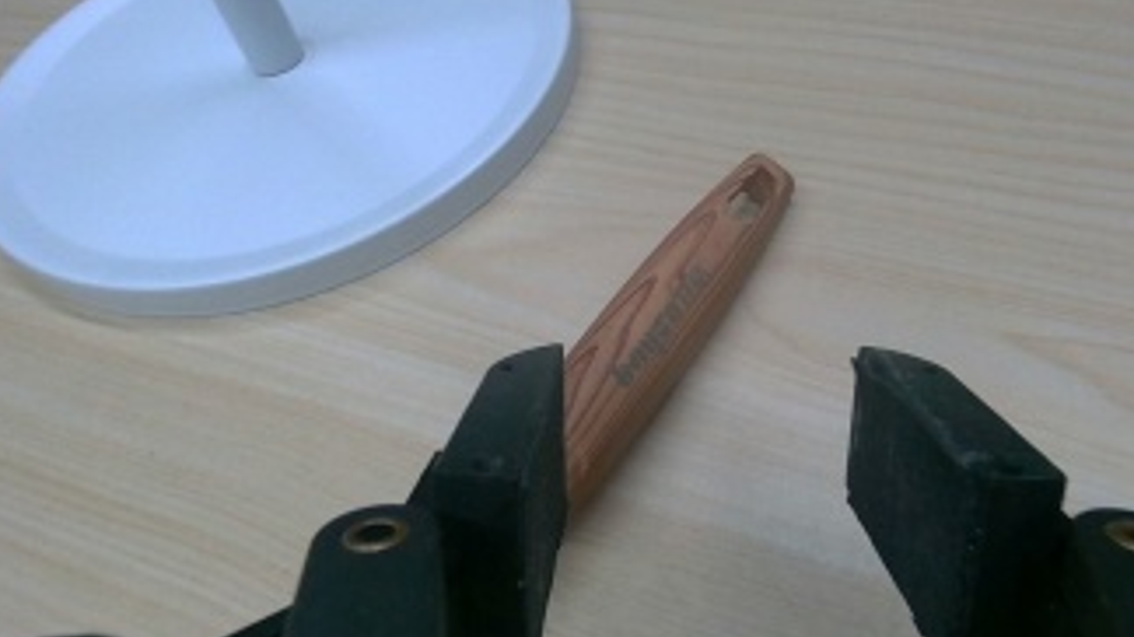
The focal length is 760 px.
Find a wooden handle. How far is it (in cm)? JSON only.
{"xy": [631, 355], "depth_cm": 17.5}
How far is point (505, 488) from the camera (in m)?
0.071
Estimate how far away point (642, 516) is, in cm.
17.2
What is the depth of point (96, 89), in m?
0.266
